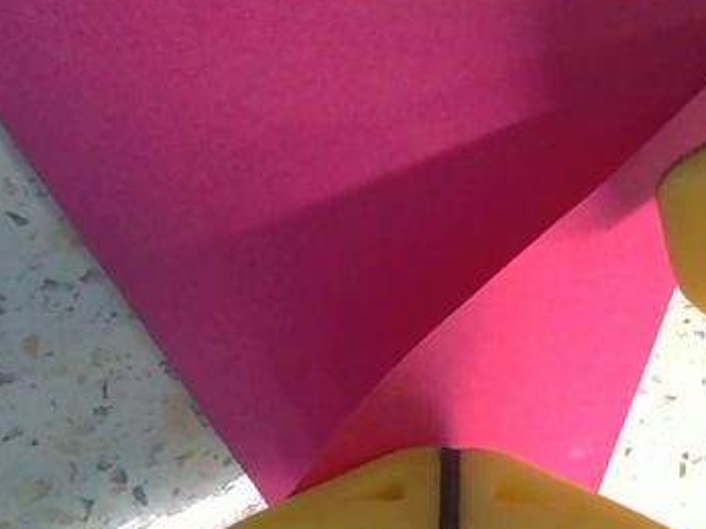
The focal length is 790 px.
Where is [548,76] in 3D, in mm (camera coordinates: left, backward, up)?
(-27, -105, 26)

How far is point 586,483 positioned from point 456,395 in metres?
0.031

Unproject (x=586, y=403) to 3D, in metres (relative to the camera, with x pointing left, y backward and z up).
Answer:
(-0.036, -0.119, -0.021)

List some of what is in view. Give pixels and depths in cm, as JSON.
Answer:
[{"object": "magenta-pink folded paper sheet", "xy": [298, 19], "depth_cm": 10.1}]

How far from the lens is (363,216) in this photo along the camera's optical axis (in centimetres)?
10.8

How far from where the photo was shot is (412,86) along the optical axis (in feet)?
0.342

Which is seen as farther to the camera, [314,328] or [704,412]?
[704,412]

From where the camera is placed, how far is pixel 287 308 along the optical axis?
11.0 centimetres

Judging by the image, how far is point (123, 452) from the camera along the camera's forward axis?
0.370ft

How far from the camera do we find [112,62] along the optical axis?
99 mm

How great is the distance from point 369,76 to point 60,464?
6.5cm

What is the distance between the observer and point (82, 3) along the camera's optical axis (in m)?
0.097

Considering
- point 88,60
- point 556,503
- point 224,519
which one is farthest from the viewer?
point 224,519

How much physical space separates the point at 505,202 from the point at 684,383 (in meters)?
0.061

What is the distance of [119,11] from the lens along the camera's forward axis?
0.098 metres

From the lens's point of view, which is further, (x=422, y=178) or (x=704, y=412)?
(x=704, y=412)

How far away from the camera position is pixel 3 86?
98 millimetres

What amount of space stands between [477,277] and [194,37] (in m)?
0.049
